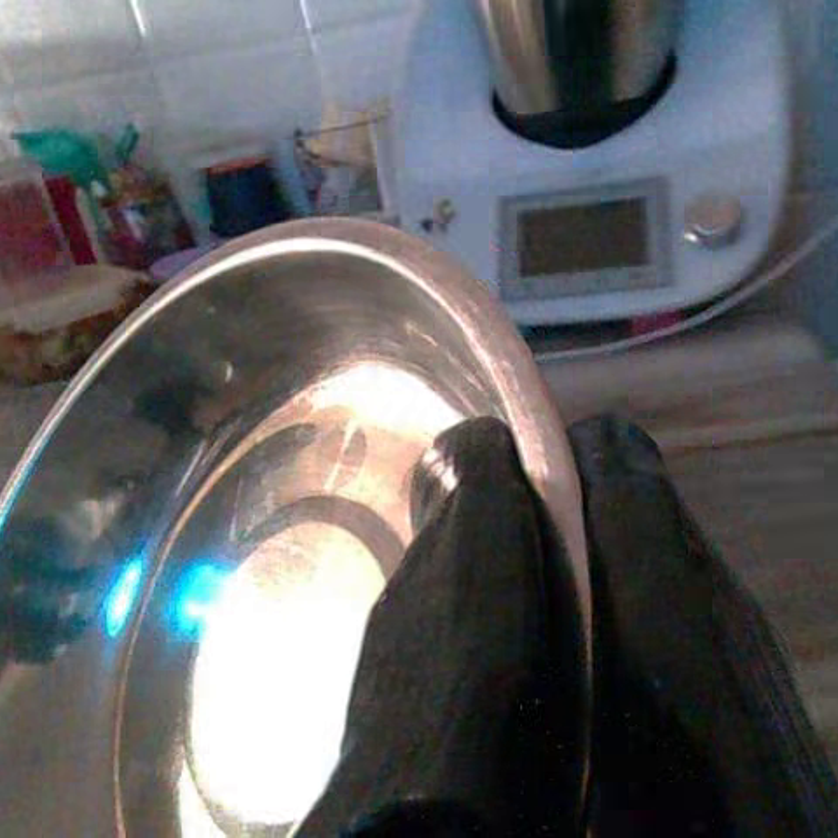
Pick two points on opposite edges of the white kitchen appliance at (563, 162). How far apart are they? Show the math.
Actual size ≈ 27.1 cm
Edge pixels: (397, 162), (789, 162)
Size in the image = 789 − 397 = 392 px
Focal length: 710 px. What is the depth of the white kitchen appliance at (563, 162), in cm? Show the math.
Depth = focal length × actual size / size in the image = 710 × 27.1 / 392 = 49.1 cm
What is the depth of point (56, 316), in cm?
56.9
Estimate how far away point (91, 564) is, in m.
0.171
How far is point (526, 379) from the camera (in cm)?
8.9
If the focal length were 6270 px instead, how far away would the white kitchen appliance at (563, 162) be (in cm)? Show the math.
Depth = focal length × actual size / size in the image = 6270 × 27.1 / 392 = 433.5 cm
